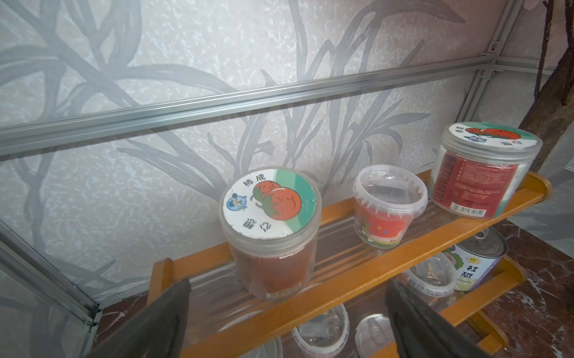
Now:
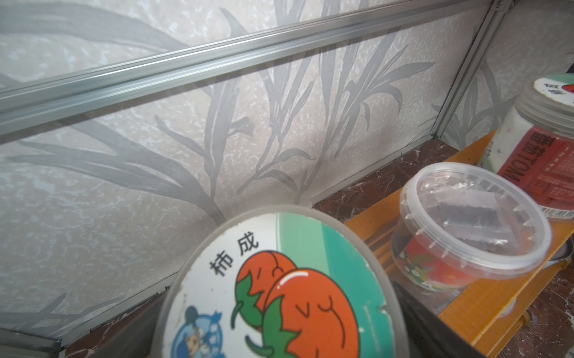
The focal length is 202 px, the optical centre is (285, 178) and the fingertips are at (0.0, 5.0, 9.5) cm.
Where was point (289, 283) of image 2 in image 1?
[276, 191]
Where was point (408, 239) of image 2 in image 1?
[357, 207]
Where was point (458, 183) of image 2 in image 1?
[389, 176]
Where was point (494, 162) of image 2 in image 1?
[433, 177]
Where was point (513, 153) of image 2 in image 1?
[440, 169]
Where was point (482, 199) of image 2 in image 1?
[400, 184]
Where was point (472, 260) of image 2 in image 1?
[381, 207]
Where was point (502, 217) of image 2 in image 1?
[408, 192]
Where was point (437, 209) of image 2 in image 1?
[371, 187]
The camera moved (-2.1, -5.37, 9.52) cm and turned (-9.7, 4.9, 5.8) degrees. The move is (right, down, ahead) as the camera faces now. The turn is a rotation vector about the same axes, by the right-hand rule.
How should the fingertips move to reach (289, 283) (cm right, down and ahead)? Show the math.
In image 1: (276, 191)
Lens distortion: small
With the camera's turn undone = (276, 191) rotated by (9.7, -4.9, -5.8) degrees = (258, 158)
Shift in y = 158 - 283 = -125 px
Pixels from centre = 158 - 178 = -20 px
Depth = (focal length × move down - pixels from centre × move ahead) / shift = (202 × (-5.37) - (-20) × 9.52) / (-125) = (-1084.74 - (-190.4)) / (-125) = -894.34 / (-125) = 7.2 cm
Right of the camera ≈ 0.1 cm
Down from the camera ≈ 3.5 cm
From the fingertips = (right, down, depth) - fingertips = (0.1, 3.5, 7.2) - (0.0, 5.0, 9.5) = (0.1, -1.5, -2.3) cm
Would closing now pinch that exact spot? no
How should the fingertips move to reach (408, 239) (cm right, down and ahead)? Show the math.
In image 1: (357, 207)
Lens distortion: small
With the camera's turn undone = (357, 207) rotated by (9.7, -4.9, -5.8) degrees = (338, 166)
Shift in y = 166 - 239 = -73 px
Pixels from centre = 166 - 178 = -12 px
Depth = (focal length × move down - pixels from centre × move ahead) / shift = (202 × (-5.37) - (-12) × 9.52) / (-73) = (-1084.74 - (-114.24)) / (-73) = -970.5 / (-73) = 13.3 cm
Right of the camera ≈ 8.2 cm
Down from the camera ≈ 3.8 cm
From the fingertips = (right, down, depth) - fingertips = (8.2, 3.8, 13.3) - (0.0, 5.0, 9.5) = (8.2, -1.2, 3.8) cm
Would closing now pinch that exact spot? no
